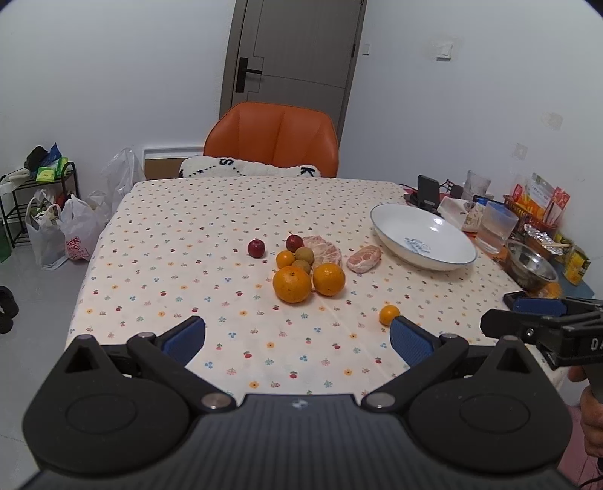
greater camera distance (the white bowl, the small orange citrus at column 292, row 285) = The white bowl
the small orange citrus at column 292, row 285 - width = 4.2 centimetres
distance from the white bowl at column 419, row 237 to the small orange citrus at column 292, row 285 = 31.7 centimetres
